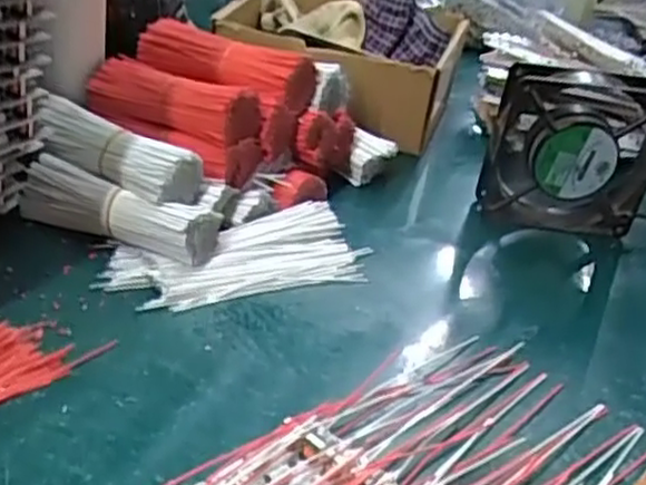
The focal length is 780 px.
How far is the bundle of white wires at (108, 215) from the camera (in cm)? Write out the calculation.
Endpoints: (25, 183), (216, 246)
Physical size: about 13.9 cm
Size in the image = sqrt((216 - 25)^2 + (246 - 183)^2) = 201 px
Distance = focal length * physical size / size in the image = 780 * 13.9 / 201 = 53.9 cm
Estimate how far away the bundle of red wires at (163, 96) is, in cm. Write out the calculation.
Endpoints: (89, 80), (260, 124)
Physical size: about 13.0 cm
Size in the image = sqrt((260 - 89)^2 + (124 - 80)^2) = 177 px
Distance = focal length * physical size / size in the image = 780 * 13.0 / 177 = 57.3 cm
